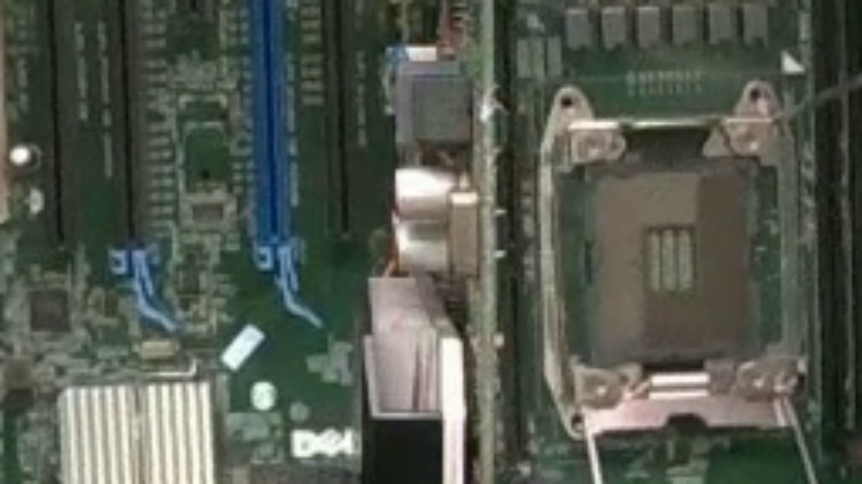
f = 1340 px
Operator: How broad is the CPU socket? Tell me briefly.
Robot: The CPU socket: about 0.08 meters.
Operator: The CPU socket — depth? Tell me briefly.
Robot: 0.39 meters or so.
